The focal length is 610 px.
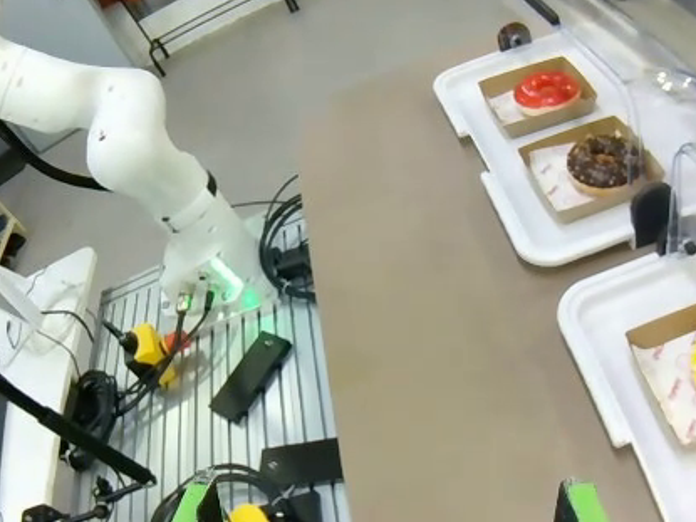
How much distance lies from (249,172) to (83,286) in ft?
5.134

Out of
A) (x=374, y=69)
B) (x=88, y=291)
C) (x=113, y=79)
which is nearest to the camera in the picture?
(x=113, y=79)

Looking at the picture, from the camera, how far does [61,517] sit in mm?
785

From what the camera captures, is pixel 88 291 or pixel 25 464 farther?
pixel 88 291

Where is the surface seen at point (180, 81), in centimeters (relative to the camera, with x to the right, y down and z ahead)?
(-109.0, -119.2, 378.4)

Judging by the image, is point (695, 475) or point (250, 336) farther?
point (250, 336)

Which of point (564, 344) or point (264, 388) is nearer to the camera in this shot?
point (564, 344)

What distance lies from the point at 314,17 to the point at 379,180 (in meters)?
3.122

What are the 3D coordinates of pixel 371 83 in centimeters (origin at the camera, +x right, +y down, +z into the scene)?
(4.1, -31.9, 105.9)

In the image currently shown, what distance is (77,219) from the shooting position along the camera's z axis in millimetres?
3244

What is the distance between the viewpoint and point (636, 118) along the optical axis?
52.6cm

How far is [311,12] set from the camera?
373.1cm

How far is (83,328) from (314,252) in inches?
22.30

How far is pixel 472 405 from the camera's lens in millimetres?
574

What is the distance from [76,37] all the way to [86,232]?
4.930 ft

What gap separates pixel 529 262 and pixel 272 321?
45.2cm

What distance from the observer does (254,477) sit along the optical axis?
746 millimetres

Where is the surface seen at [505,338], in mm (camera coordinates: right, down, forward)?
(163, 78, 610)

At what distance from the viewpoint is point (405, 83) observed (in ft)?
3.330

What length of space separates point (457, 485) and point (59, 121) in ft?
2.302

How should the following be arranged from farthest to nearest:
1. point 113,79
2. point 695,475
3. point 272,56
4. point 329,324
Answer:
1. point 272,56
2. point 113,79
3. point 329,324
4. point 695,475

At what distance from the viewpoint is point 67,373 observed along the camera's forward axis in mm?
996

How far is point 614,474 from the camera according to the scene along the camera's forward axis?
471 mm
